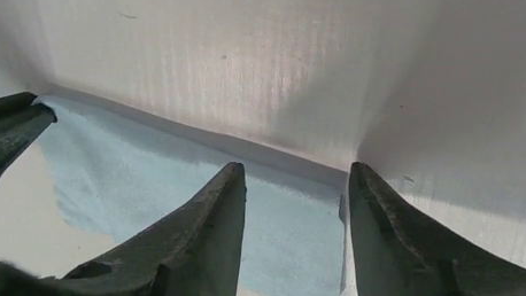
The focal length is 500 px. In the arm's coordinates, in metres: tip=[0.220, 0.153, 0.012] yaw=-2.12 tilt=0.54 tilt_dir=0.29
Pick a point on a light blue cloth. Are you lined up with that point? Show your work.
Light blue cloth: at (131, 169)
Spot straight below the gripper: (305, 160)
Error right in the image ≈ -0.072 m
Error up in the image ≈ -0.026 m
Image right, in the arm's axes = (cos(yaw), sin(yaw)) = (cos(-2.12), sin(-2.12)) = (-0.522, -0.853)
Image up, in the arm's axes = (-sin(yaw), cos(yaw)) = (0.853, -0.522)
Move = error right · image right + error up · image up = -0.072 · (-0.522, -0.853) + (-0.026) · (0.853, -0.522) = (0.015, 0.075) m
Goal = tip + move = (0.220, 0.153) + (0.015, 0.075) = (0.235, 0.228) m
Length of the move = √(0.015² + 0.075²) = 0.076 m
Lined up (within 0.02 m)? 0.076 ≥ 0.02, so no
